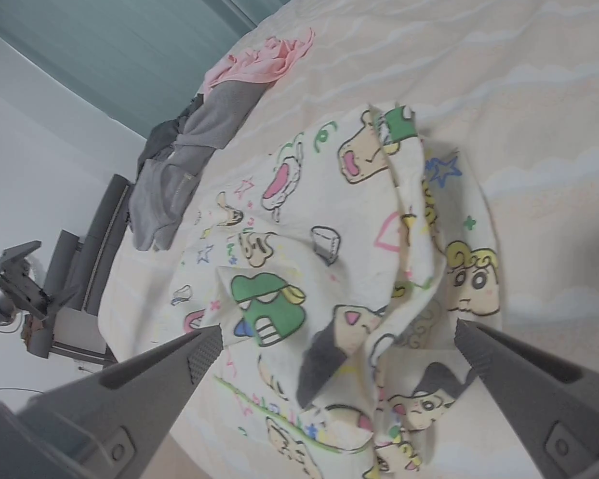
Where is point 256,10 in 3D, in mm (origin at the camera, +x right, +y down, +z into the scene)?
(-284, -1239, 1037)

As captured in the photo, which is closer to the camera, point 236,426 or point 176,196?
point 236,426

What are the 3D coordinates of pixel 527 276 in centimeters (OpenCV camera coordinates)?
(11.3, 2.3, 9.5)

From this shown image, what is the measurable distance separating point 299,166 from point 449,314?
13.2 cm

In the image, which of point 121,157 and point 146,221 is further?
point 121,157

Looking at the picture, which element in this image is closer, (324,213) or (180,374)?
(180,374)

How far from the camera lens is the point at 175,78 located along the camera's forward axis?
151.8 centimetres

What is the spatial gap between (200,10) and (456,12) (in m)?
1.558

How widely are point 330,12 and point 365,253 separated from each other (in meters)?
0.569

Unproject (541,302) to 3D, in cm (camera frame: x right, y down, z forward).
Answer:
(11.5, 3.5, 8.7)

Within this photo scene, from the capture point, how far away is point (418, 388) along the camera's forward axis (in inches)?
4.05

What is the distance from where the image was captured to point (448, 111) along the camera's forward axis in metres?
0.151

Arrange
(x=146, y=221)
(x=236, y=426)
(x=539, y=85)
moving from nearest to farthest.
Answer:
(x=539, y=85)
(x=236, y=426)
(x=146, y=221)

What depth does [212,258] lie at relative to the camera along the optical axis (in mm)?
236

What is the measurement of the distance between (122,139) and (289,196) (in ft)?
8.638

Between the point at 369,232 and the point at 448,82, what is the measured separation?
153mm

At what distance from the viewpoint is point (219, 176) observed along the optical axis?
1.326 feet

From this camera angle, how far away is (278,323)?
0.423 feet

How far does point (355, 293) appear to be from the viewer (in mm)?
123

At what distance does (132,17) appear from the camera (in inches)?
41.52

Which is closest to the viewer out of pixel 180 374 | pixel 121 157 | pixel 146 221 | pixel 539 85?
pixel 180 374

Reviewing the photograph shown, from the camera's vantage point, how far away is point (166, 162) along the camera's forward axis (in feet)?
1.463

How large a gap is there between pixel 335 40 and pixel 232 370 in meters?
0.446
